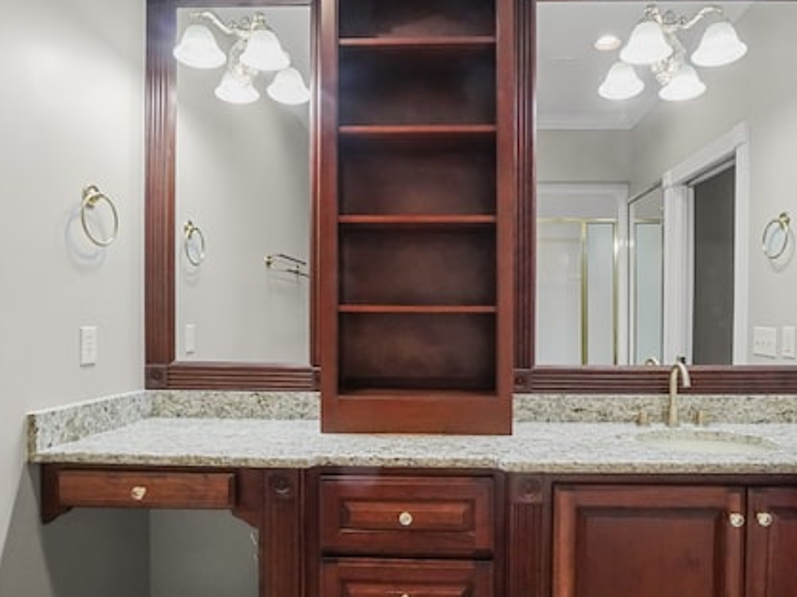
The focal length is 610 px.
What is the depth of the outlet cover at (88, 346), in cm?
186.3
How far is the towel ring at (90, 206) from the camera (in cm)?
185.9
